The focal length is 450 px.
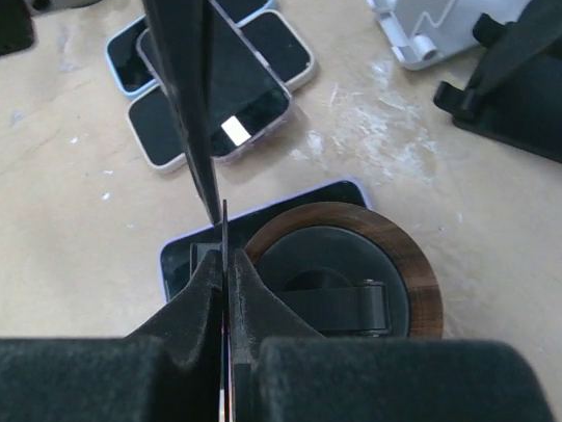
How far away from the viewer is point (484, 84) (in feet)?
0.868

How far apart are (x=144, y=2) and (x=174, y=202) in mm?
249

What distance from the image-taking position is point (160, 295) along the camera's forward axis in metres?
0.318

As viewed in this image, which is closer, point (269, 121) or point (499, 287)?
point (499, 287)

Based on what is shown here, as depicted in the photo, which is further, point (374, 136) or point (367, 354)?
point (374, 136)

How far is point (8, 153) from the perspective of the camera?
1.316ft

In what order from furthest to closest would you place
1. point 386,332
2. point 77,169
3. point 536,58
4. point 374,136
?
point 77,169 > point 374,136 > point 536,58 > point 386,332

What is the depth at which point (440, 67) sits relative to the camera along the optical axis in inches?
12.79

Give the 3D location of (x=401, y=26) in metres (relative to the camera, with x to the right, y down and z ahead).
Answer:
(0.083, -0.129, 0.324)

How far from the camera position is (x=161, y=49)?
102 mm

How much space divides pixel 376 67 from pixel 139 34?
208 mm

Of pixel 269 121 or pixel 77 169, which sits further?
pixel 77 169

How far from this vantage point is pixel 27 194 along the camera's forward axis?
37.9 cm

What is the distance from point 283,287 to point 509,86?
0.209 meters

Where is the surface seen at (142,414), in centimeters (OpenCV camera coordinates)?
(-1.0, 1.5, 3.2)

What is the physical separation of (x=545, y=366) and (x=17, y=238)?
0.390 metres

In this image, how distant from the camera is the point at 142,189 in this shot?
352mm

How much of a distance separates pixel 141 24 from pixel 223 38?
99 millimetres

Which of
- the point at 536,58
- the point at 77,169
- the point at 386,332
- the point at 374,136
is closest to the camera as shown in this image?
the point at 386,332

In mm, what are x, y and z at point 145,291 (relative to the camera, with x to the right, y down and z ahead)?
(-100, 59, 322)

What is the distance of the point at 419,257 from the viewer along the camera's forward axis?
18.5 cm

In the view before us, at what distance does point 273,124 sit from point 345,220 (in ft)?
0.458

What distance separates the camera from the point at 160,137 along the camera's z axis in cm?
34.8
